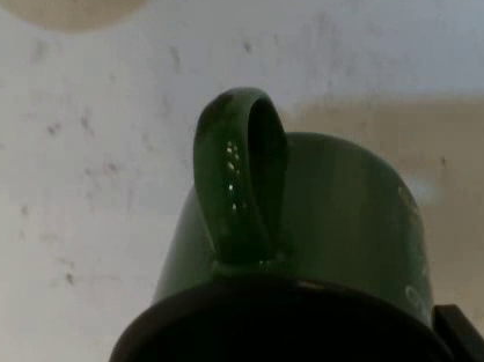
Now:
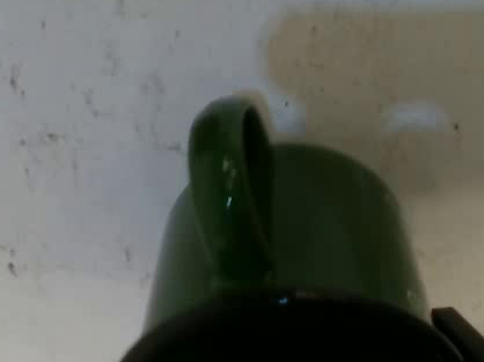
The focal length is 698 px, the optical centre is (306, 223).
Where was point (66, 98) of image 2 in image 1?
[127, 136]
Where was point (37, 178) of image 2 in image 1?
[98, 202]
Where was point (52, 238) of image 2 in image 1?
[107, 254]
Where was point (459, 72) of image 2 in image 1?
[445, 118]
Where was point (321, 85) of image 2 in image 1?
[334, 127]
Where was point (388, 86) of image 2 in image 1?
[389, 129]
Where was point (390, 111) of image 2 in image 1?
[390, 149]
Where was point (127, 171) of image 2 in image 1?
[173, 197]
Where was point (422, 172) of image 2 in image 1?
[416, 200]
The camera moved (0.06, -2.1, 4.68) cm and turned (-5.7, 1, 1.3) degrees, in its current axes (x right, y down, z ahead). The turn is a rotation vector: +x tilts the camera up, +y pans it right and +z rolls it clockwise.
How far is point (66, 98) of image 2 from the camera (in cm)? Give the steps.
In image 1: (127, 136)
Lens distortion: small
With the camera's turn undone = (127, 136) rotated by (5.7, -1, -1.3) degrees = (108, 68)
Disparity in x = 108 − 66 = 42 px
Pixels from centre = 108 − 306 = -198 px
Depth = (focal length × move right − pixels from centre × move ahead) / disparity = (698 × 0.06 − (-198) × 4.68) / 42 = (41.88 − (-926.64)) / 42 = 968.52 / 42 = 23.1 cm
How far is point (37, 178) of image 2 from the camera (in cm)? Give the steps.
In image 1: (98, 202)
Lens distortion: small
With the camera's turn undone = (98, 202) rotated by (5.7, -1, -1.3) degrees = (82, 137)
Disparity in x = 82 − 37 = 45 px
Pixels from centre = 82 − 306 = -224 px
Depth = (focal length × move right − pixels from centre × move ahead) / disparity = (698 × 0.06 − (-224) × 4.68) / 45 = (41.88 − (-1048.32)) / 45 = 1090.2 / 45 = 24.2 cm
